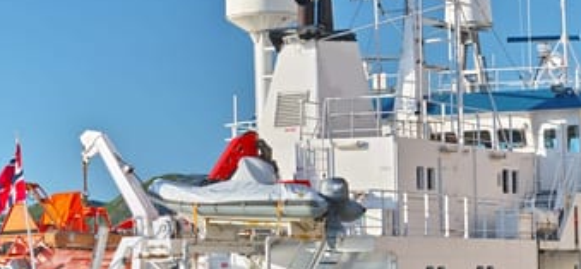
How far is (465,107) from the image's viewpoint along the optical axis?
33.6 m

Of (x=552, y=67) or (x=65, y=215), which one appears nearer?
(x=65, y=215)

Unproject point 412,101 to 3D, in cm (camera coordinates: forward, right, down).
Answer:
(3330, 289, -77)

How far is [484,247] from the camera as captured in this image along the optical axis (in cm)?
2906

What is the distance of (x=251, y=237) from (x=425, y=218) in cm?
391

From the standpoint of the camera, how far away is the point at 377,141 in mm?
28042

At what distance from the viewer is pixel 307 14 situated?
30.3 m

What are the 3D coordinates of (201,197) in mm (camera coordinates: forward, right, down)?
(25270, -1626, 1157)

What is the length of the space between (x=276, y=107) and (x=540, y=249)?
690 centimetres

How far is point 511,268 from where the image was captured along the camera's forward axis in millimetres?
30004

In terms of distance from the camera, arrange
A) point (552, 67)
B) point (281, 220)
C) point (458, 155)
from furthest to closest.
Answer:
point (552, 67)
point (458, 155)
point (281, 220)

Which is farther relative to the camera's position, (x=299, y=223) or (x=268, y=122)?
(x=268, y=122)

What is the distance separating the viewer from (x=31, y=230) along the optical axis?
1074 inches

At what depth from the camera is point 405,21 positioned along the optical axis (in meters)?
33.4

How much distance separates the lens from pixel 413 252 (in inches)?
1052

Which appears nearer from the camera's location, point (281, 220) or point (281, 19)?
point (281, 220)

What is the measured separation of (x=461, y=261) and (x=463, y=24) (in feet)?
34.2

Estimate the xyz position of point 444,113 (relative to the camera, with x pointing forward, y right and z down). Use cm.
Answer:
(3355, 369, -49)

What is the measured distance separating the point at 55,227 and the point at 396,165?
22.8 feet

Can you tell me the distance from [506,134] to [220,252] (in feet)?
36.7

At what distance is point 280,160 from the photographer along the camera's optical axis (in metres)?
29.7

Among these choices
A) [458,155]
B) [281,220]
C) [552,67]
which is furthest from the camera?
[552,67]

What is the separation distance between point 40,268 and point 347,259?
6.30m
